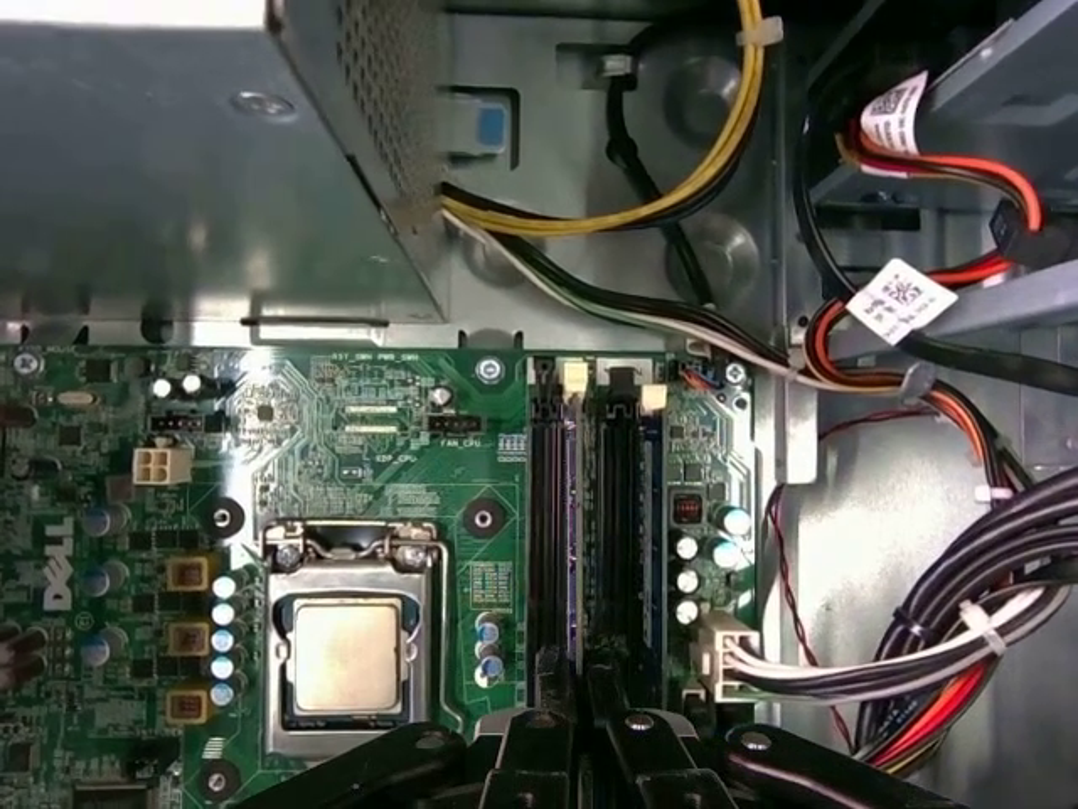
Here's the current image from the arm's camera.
Planning a pinch grasp: is the silver square processor narrower than the 0.05 meters finger gap?
Answer: yep
